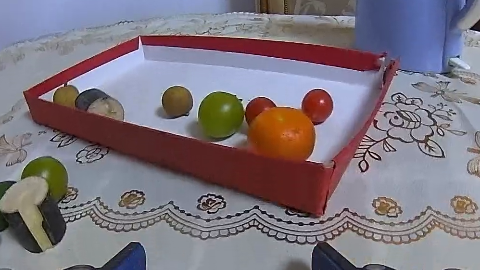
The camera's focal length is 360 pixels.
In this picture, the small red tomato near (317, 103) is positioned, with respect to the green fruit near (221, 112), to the right.
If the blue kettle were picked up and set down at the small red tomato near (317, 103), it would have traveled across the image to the left.
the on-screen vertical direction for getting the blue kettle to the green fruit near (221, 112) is down
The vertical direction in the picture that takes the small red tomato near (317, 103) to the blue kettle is up.
